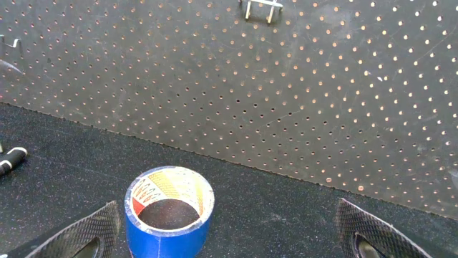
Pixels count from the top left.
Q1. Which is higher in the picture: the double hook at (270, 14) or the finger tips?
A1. the double hook at (270, 14)

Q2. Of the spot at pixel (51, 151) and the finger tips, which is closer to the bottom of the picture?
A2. the finger tips

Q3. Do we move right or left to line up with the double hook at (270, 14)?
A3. right

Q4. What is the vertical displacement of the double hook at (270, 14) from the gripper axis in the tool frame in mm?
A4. 64 millimetres up

